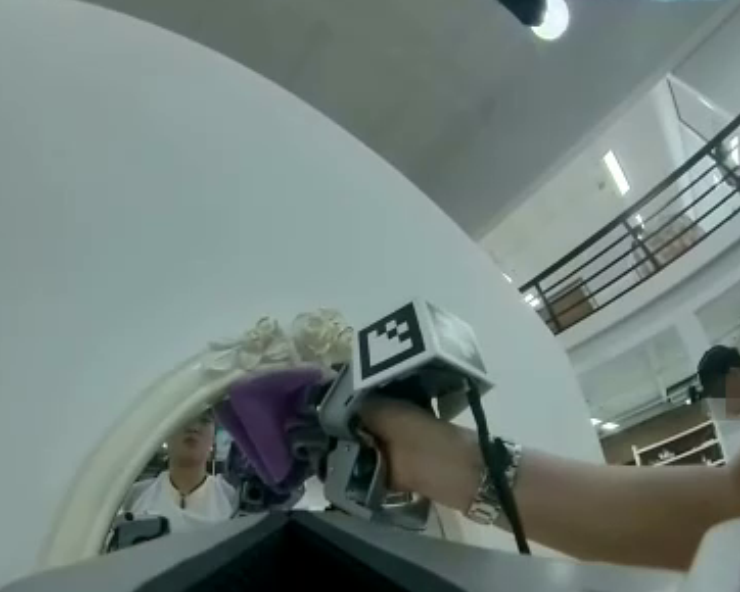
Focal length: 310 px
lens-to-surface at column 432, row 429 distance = 21.1 cm
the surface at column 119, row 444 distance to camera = 17.5 cm
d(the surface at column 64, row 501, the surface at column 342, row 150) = 120.8 cm
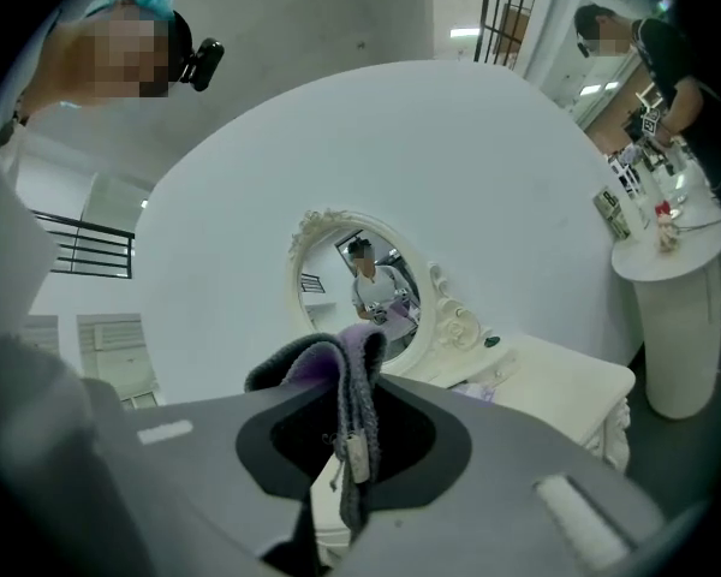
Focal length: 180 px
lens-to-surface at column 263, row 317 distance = 75.5 cm
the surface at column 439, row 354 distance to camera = 58.2 cm
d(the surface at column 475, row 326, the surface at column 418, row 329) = 19.7 cm
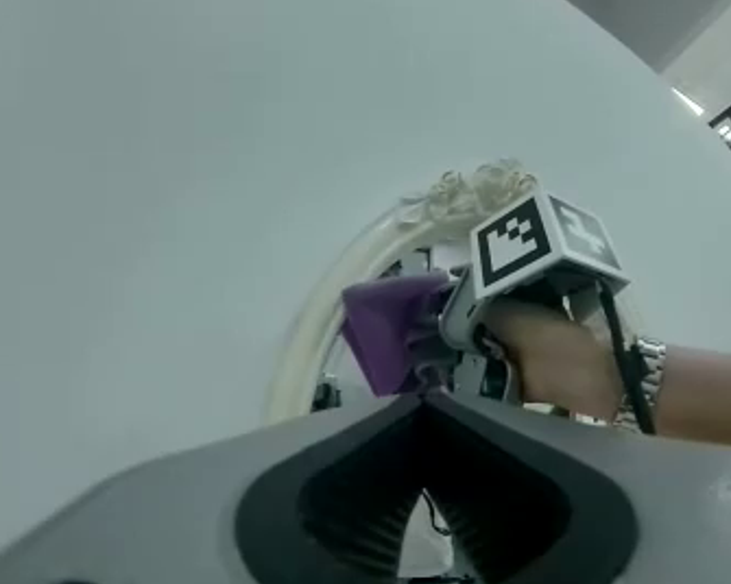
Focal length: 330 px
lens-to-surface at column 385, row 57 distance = 45.6 cm
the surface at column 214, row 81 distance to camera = 38.0 cm
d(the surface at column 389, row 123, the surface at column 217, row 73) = 25.6 cm
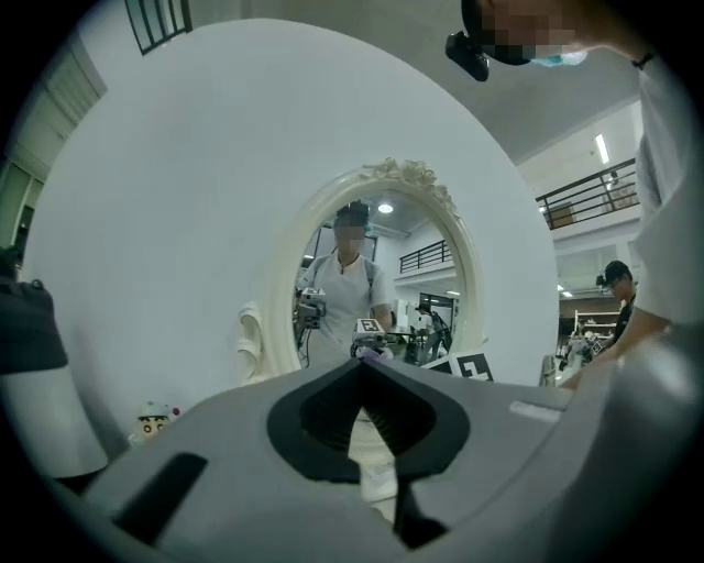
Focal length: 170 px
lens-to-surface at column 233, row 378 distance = 23.7 cm
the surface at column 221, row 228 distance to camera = 25.5 cm
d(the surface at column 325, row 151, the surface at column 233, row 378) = 51.3 cm
